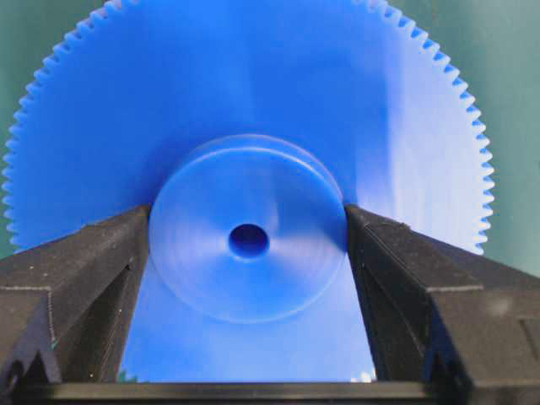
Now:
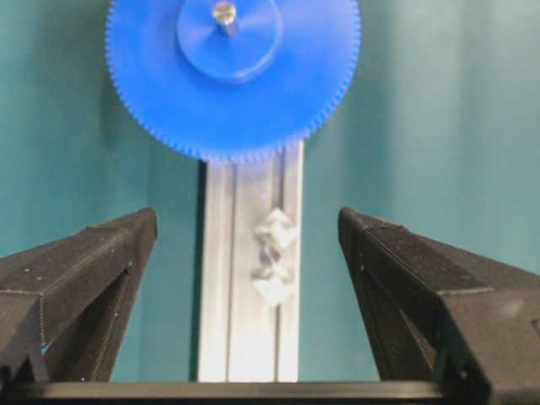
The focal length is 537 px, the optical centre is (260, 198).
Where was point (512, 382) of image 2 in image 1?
on the gripper
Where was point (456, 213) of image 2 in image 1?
out of view
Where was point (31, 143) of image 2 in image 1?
hidden
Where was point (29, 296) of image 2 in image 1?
on the gripper
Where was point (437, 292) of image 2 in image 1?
on the gripper
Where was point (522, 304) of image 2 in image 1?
on the gripper
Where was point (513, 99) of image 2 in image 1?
out of view
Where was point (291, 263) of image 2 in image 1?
out of view
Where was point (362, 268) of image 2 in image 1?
on the gripper
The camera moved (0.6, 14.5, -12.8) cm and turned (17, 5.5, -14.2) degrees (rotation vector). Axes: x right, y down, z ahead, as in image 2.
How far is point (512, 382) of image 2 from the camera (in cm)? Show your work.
In image 1: it moves with the camera, so can't triangulate
Depth by eye ~ 8.6 cm
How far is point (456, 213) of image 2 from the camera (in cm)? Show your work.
In image 1: out of view, so can't triangulate
Depth by eye ~ 34.5 cm
